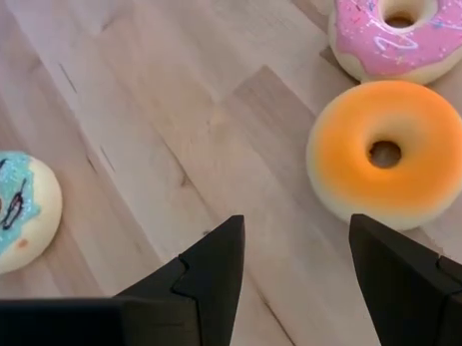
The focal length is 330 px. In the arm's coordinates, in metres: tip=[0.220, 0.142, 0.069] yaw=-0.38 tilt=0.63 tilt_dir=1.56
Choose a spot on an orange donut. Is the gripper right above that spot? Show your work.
Orange donut: pixel (393, 151)
Where the gripper would land: (329, 241)
Error right in the image ≈ 0.038 m
Error up in the image ≈ 0.050 m
Image right, in the arm's axes = (cos(yaw), sin(yaw)) = (cos(-0.38), sin(-0.38)) = (0.929, -0.371)
Image up, in the arm's axes = (-sin(yaw), cos(yaw)) = (0.371, 0.929)
Move = error right * image right + error up * image up = 0.038 * (0.929, -0.371) + 0.050 * (0.371, 0.929) = (0.054, 0.032) m
Target = tip + move = (0.220, 0.142) + (0.054, 0.032) = (0.274, 0.174) m
Distance to move = sqrt(0.054^2 + 0.032^2) = 0.063 m
Lined up (within 0.02 m)? 0.063 >= 0.02, so no
